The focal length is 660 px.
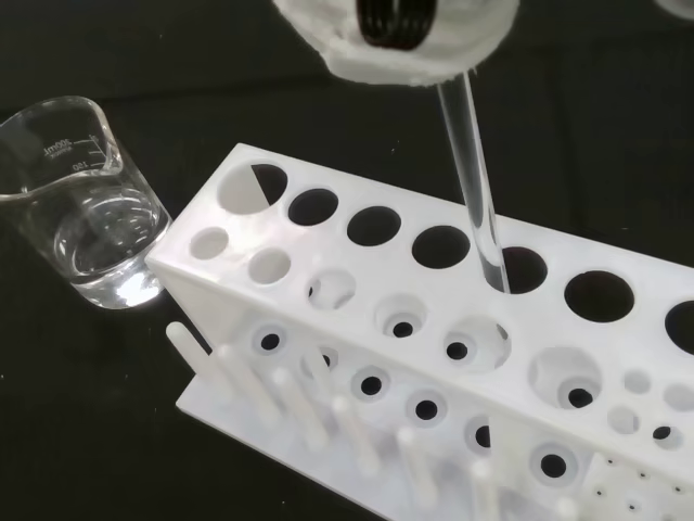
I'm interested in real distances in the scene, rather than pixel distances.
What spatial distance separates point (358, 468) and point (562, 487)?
0.084 meters

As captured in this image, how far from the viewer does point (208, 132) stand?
448 mm

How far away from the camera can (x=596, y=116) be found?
389 mm

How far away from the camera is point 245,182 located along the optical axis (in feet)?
0.986

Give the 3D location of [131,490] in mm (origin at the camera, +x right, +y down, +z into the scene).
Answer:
(-101, 106, 310)

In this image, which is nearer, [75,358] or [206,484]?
[206,484]

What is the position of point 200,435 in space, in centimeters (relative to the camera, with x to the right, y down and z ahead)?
(-7.2, 8.4, 31.9)

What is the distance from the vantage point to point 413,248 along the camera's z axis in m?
0.253

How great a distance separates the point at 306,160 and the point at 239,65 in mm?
119

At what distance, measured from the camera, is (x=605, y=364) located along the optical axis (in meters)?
0.207

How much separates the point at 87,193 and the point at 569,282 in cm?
21.8

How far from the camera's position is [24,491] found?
32.0 centimetres

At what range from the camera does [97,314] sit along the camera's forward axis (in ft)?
1.232

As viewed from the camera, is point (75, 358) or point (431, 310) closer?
point (431, 310)

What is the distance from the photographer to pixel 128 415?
33.3cm

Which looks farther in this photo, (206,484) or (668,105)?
(668,105)

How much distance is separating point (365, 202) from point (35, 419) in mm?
212
